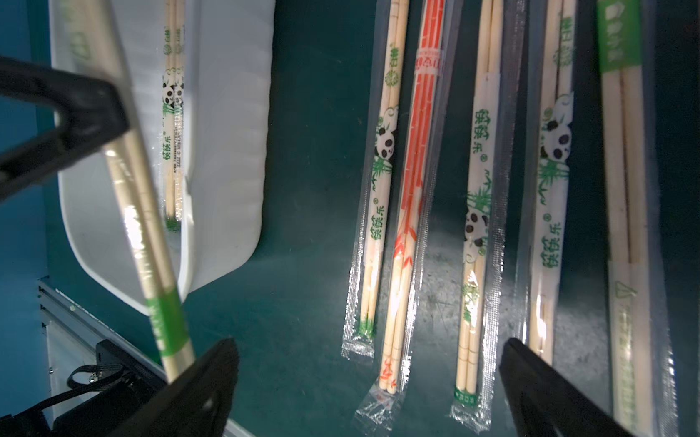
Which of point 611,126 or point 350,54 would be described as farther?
point 350,54

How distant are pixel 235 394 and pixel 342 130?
0.749ft

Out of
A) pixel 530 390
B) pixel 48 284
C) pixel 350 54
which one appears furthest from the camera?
pixel 48 284

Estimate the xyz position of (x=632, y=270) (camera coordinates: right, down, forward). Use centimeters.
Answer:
(11.8, 2.0, 11.3)

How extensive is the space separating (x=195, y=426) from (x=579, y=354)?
0.155 m

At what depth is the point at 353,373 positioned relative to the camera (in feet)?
0.622

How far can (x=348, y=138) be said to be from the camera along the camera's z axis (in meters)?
0.169

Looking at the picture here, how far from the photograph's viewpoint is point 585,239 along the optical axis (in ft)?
0.392

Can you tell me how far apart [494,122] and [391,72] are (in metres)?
0.060

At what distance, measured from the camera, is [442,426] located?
16.4cm

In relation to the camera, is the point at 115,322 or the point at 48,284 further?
the point at 48,284

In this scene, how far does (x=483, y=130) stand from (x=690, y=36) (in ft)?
0.248

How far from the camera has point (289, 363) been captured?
217mm

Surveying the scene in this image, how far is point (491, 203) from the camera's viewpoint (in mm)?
136

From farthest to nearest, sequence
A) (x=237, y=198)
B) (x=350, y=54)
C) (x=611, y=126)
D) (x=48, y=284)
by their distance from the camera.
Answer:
(x=48, y=284), (x=237, y=198), (x=350, y=54), (x=611, y=126)

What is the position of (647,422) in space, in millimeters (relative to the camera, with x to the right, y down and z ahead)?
(126, 81, 117)

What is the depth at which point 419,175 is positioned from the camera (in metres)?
0.150

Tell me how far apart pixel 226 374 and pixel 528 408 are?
0.097 m

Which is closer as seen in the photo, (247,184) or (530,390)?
(530,390)

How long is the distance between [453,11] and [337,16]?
6.8cm

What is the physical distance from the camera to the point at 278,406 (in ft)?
0.750

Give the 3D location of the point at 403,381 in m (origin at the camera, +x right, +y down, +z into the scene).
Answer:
(0.033, 0.091, 0.172)

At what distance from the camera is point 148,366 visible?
1.052 ft
